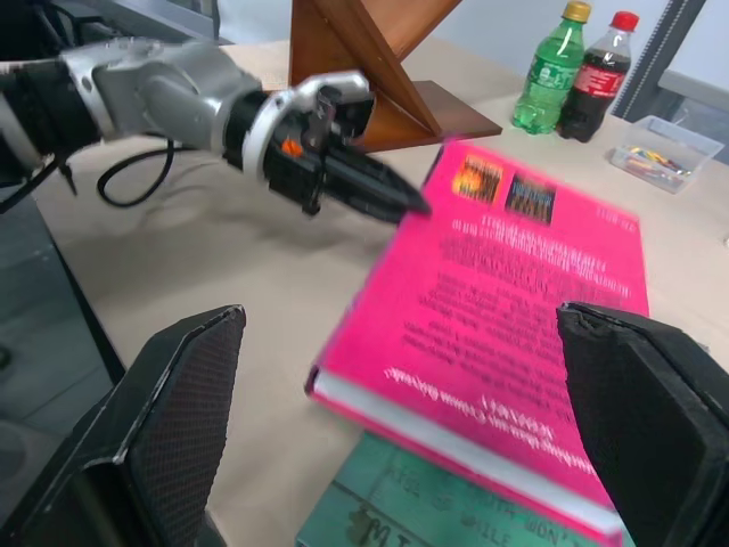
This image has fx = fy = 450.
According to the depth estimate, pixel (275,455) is 23.9cm from the camera.
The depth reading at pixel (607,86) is 57.6cm.
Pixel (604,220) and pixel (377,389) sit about 21.2cm from each other.
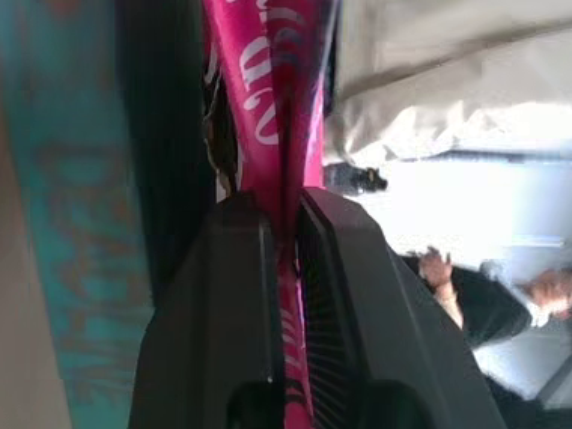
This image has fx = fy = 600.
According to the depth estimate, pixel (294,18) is 8.0cm from the camera.
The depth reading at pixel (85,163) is 12.4cm.
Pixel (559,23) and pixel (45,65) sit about 81.3cm from each other.
